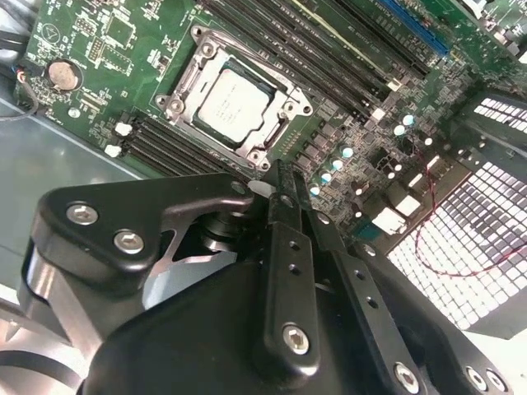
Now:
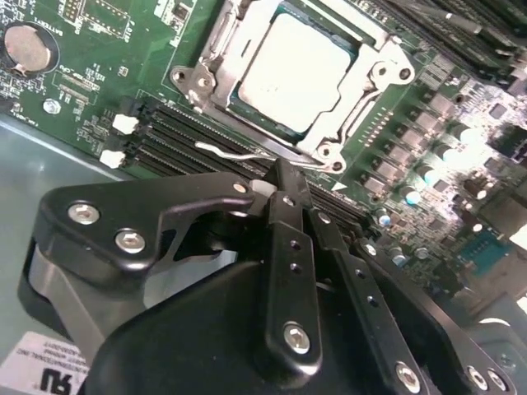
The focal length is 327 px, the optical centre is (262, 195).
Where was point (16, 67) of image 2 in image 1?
[54, 86]
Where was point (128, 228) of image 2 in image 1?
on the gripper
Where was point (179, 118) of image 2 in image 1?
[159, 127]
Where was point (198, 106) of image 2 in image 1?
[172, 120]
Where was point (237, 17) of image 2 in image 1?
[199, 68]
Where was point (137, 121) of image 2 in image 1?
[131, 127]
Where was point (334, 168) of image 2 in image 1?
[263, 167]
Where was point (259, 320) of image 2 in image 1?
on the gripper
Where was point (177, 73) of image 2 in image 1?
[160, 98]
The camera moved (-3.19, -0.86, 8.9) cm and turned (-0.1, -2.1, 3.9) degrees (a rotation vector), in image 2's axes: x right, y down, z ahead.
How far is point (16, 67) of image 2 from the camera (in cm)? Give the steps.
In image 1: (54, 86)
Lens distortion: small
Corrected for the turn = (54, 86) rotated by (0.1, 2.1, -3.9) degrees = (64, 102)
Disparity in x = 64 − 16 = 48 px
Pixels from centre = 64 − 262 = -198 px
Depth = (focal length × move right − pixels from centre × move ahead) / disparity = (327 × (-3.19) − (-198) × 8.9) / 48 = (-1043.13 − (-1762.2)) / 48 = 719.07 / 48 = 15.0 cm
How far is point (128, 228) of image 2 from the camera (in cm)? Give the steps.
In image 1: it moves with the camera, so can't triangulate
Depth by eye ≈ 7.3 cm
